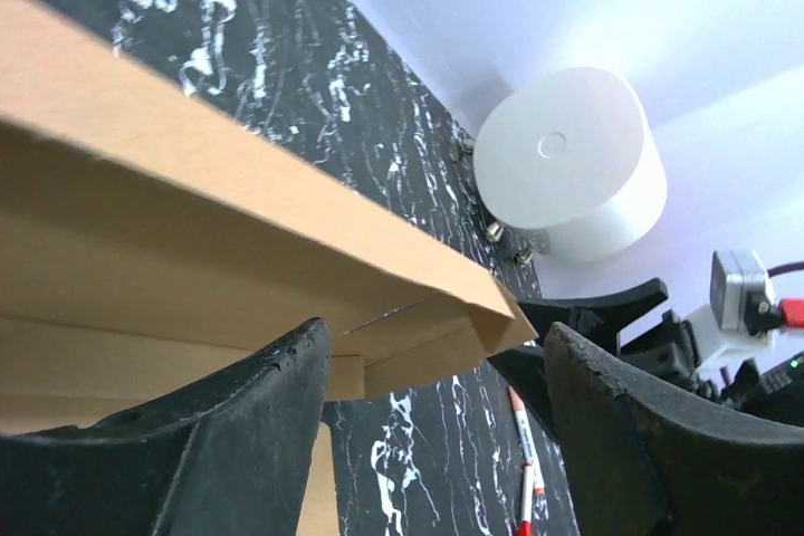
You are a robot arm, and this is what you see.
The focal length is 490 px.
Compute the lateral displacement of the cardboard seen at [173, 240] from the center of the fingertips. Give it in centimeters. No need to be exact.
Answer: Probably 7 centimeters to the left.
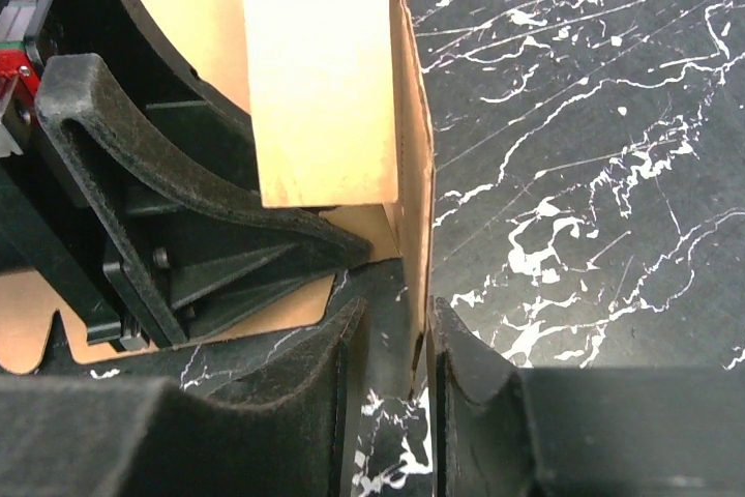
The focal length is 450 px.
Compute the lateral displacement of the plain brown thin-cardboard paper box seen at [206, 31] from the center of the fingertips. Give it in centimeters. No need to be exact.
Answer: Probably 12 centimeters to the left.
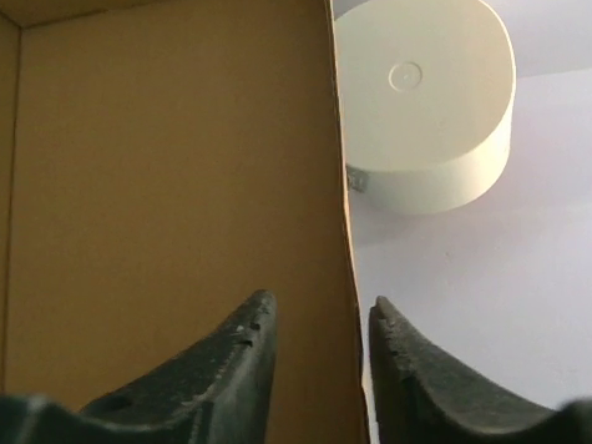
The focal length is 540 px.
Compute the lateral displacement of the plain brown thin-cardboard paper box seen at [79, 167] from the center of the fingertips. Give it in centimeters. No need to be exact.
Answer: Probably 9 centimeters to the left.
